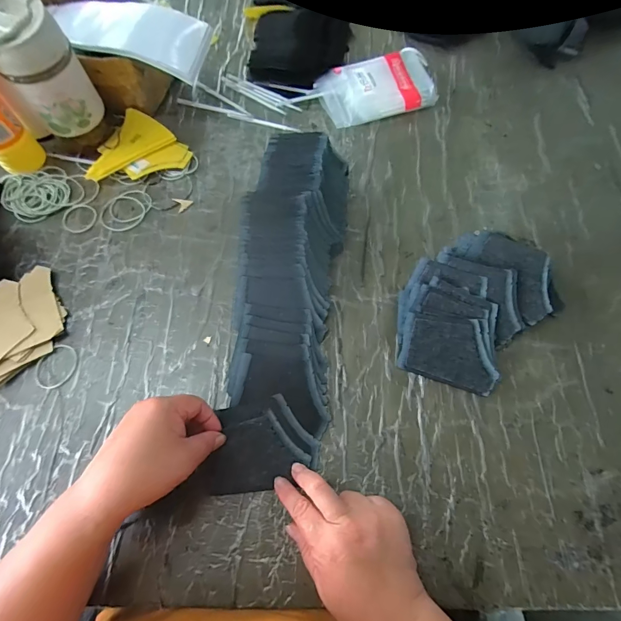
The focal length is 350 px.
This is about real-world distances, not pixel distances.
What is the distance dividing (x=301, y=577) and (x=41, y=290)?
40.6 centimetres

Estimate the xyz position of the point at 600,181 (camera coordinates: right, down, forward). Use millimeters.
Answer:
(406, -181, 496)

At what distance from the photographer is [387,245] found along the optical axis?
17.96 inches

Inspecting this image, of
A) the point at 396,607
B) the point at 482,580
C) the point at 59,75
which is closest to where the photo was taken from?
the point at 396,607

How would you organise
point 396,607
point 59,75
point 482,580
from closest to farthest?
1. point 396,607
2. point 482,580
3. point 59,75

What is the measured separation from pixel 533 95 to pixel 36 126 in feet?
2.36

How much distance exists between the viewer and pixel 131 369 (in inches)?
15.23

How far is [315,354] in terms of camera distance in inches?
15.56

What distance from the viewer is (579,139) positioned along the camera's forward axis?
52.5 cm

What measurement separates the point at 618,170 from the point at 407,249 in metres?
0.34

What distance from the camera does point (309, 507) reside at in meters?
0.31

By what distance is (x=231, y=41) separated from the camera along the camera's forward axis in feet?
1.91

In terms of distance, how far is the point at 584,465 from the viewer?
0.36 meters

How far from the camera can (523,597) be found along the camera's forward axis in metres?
0.32

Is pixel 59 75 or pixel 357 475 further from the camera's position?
pixel 59 75

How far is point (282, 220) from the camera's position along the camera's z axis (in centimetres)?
41.4

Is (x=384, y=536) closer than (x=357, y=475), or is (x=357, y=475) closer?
(x=384, y=536)

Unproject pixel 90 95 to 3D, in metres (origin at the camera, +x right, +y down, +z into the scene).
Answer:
(-0.273, -0.266, 0.439)

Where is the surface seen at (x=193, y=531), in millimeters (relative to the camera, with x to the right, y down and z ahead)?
(-109, 205, 329)

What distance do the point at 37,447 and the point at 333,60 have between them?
64.6 cm

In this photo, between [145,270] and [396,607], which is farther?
[145,270]

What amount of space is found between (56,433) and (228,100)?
499mm

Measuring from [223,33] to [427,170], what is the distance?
1.366 feet
